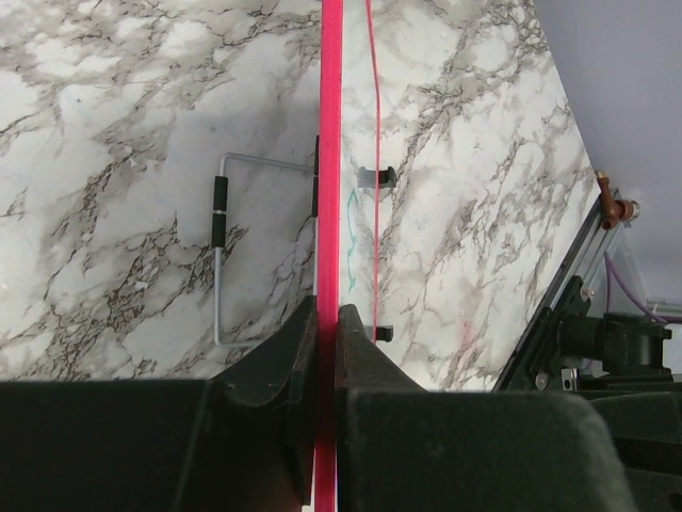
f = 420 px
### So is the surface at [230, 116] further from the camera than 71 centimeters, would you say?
nope

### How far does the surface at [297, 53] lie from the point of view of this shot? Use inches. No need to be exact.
Its depth is about 14 inches.

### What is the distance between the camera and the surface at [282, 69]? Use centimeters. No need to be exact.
Its depth is about 36 centimeters.

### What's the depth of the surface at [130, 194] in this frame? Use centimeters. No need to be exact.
Close to 29 centimeters.

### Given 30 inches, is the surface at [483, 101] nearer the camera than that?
yep

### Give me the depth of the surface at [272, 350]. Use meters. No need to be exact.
About 0.10 meters.

